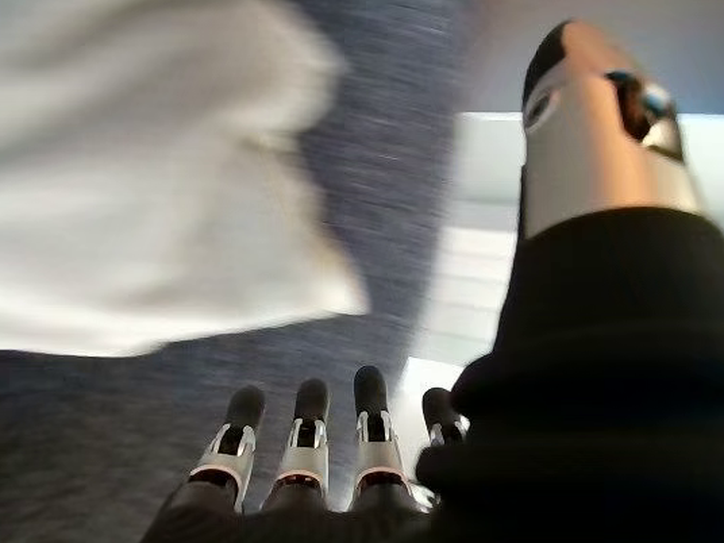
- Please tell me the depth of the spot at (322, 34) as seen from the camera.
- Roughly 260 mm.
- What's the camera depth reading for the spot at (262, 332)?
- Roughly 281 mm.
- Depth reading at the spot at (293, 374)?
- Roughly 283 mm.
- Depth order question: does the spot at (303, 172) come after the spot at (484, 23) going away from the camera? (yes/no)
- No.
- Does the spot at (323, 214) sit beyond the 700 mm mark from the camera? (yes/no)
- No.
